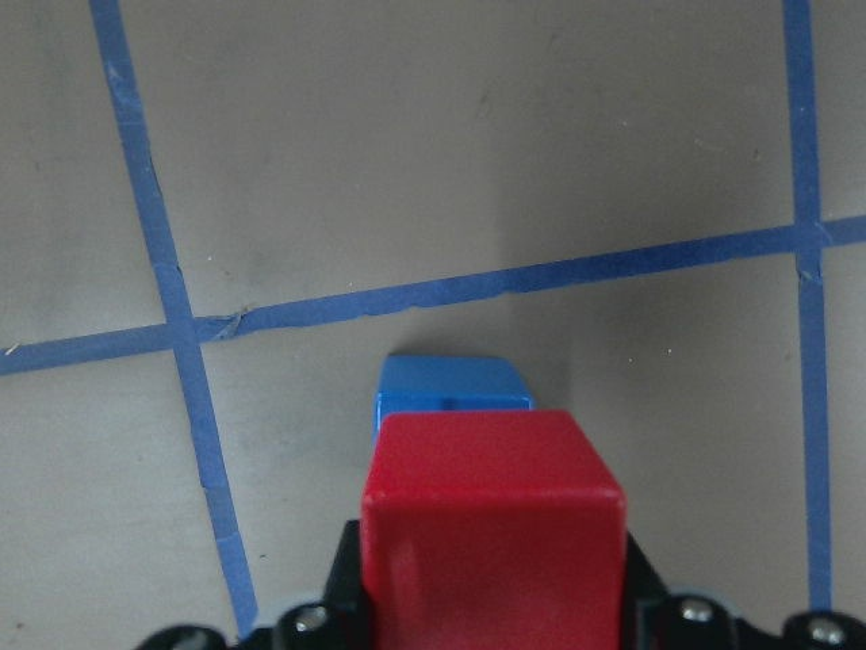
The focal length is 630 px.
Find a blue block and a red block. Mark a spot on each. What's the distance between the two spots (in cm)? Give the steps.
Blue block: at (416, 385), depth ≈ 20.1 cm
Red block: at (494, 508), depth ≈ 11.5 cm
Offset in the image plane ≈ 2.2 cm
Depth offset = 20.1 - 11.5 = 8.6 cm
Straight-line distance = √(offset in the image plane² + depth offset²) = √(2.2² + 8.6²) = 8.9 cm
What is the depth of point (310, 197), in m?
0.23
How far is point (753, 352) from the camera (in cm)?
24.2
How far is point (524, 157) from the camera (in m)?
0.23
